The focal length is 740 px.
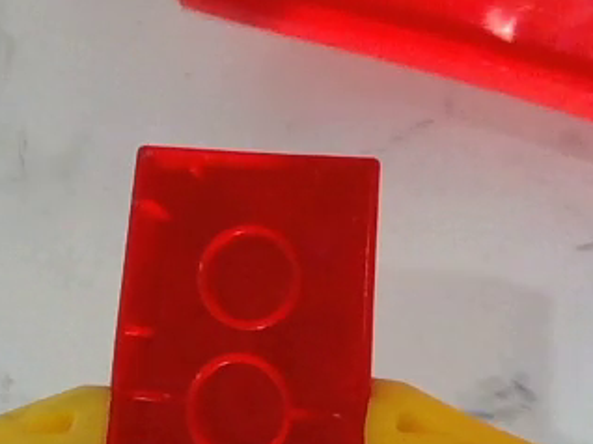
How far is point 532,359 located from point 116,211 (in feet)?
0.309

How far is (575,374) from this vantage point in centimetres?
15.4

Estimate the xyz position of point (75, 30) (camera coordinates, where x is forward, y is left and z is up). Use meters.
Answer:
(0.177, 0.055, 0.048)

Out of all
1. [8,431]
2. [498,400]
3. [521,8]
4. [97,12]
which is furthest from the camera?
[97,12]

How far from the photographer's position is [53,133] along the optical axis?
17.2cm

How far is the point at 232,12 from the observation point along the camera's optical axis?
0.135m

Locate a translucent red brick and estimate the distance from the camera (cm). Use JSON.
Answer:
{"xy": [250, 308], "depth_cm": 8.6}

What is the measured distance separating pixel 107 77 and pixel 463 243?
0.091 meters

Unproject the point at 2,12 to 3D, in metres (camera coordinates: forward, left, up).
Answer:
(0.179, 0.076, 0.054)

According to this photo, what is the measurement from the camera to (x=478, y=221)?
0.161 meters

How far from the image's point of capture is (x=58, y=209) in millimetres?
169

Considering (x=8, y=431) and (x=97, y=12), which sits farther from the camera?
(x=97, y=12)

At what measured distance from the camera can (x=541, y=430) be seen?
15.3cm

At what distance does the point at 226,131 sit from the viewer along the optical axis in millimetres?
169

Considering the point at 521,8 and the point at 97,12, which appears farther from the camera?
the point at 97,12

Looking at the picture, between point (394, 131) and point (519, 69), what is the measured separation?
4.1cm

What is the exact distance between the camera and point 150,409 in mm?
83
